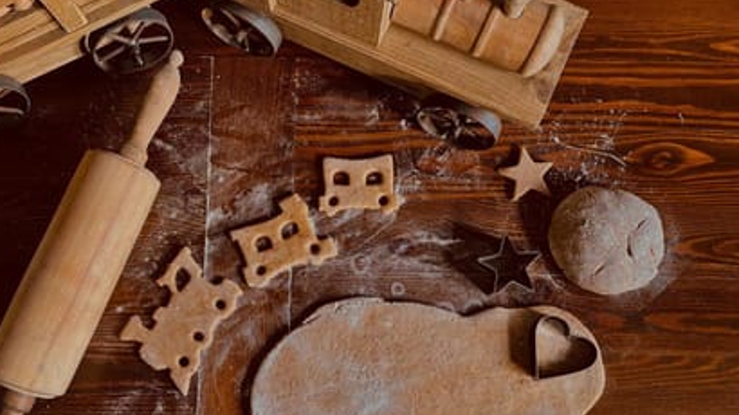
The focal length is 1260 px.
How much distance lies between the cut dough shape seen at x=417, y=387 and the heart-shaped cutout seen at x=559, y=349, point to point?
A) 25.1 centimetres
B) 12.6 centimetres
B
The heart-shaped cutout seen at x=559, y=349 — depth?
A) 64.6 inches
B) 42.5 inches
B
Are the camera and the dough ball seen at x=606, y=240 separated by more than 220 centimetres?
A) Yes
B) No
B
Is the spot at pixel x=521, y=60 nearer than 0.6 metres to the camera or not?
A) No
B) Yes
A
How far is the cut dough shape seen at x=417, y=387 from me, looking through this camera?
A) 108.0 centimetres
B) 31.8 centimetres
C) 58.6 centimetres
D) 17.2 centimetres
A
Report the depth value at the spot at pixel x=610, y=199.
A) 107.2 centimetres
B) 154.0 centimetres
A
